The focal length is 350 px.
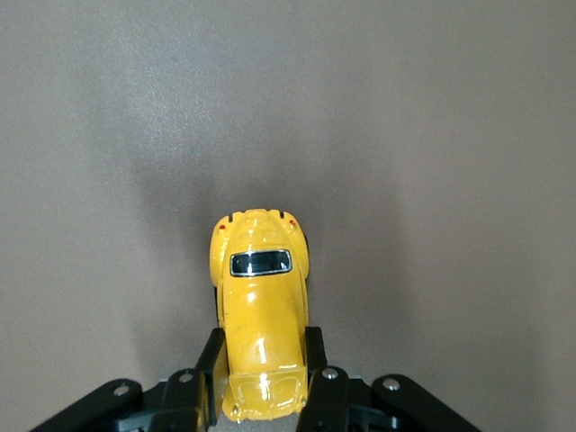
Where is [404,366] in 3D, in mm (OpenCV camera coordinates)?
(68, 89, 206)

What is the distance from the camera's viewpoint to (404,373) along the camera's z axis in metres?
0.206

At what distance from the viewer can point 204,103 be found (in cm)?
17.2

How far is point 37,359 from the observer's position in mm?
174

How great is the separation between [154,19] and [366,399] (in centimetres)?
18.4

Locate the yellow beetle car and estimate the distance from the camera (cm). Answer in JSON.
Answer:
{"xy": [260, 306], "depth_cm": 14.7}

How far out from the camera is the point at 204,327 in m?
0.185

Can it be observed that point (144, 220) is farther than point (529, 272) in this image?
No

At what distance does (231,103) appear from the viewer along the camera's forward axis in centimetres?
17.4

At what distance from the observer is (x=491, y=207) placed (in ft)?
0.662

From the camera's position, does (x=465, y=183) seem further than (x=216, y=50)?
Yes

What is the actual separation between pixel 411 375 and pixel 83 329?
7.28 inches

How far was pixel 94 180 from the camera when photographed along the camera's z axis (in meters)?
0.169

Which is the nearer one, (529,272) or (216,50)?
(216,50)

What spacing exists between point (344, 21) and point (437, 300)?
16.3 cm

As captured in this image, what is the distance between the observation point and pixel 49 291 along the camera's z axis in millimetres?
172

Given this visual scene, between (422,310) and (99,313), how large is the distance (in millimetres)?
177

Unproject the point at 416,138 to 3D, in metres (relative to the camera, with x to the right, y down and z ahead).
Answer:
(0.069, -0.043, 0.190)
